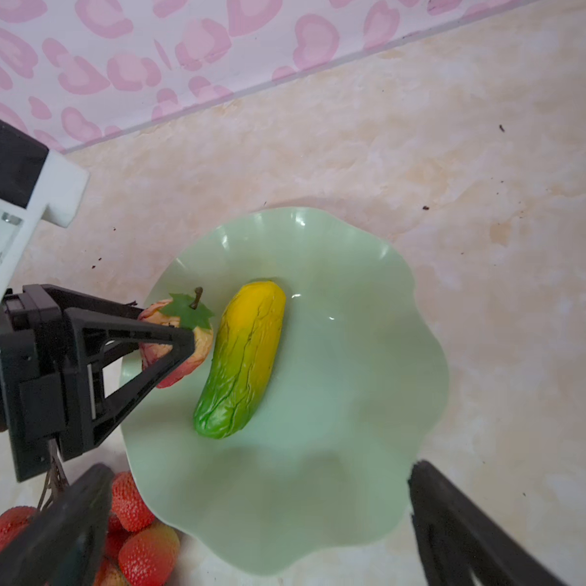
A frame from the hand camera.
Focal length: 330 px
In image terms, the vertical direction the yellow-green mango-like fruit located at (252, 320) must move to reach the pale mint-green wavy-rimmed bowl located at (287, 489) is down.
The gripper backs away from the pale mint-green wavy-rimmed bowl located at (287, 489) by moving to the left.
